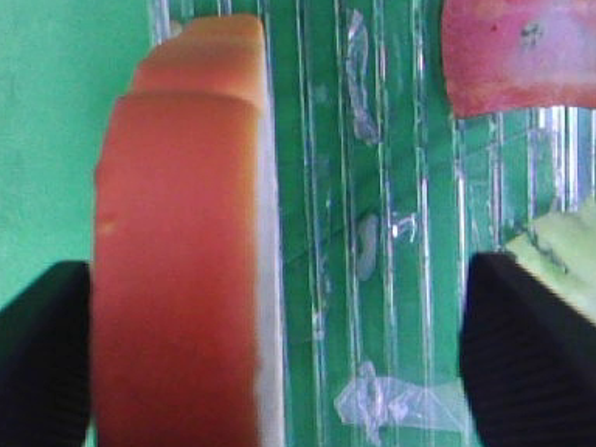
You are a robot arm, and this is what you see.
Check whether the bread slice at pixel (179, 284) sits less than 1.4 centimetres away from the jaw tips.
no
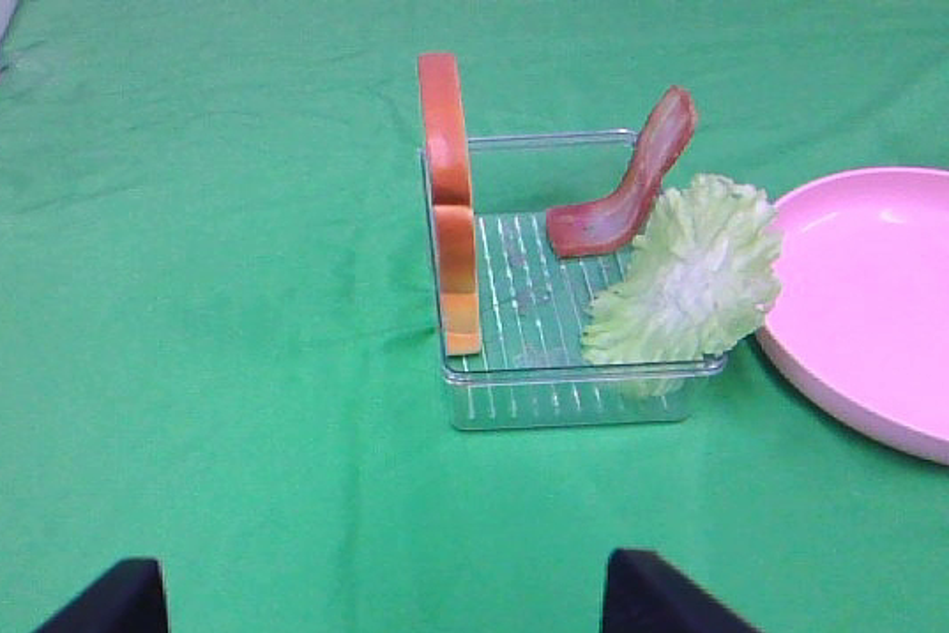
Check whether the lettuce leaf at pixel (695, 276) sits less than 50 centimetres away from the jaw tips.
yes
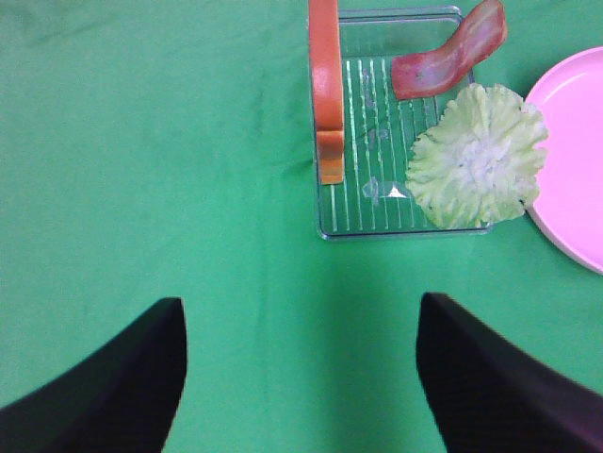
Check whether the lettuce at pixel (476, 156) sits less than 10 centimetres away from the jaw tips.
no
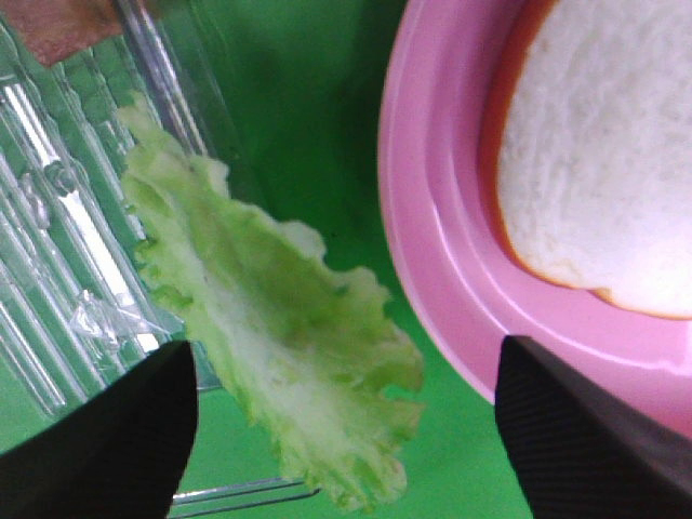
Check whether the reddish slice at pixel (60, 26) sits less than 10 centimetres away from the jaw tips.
no
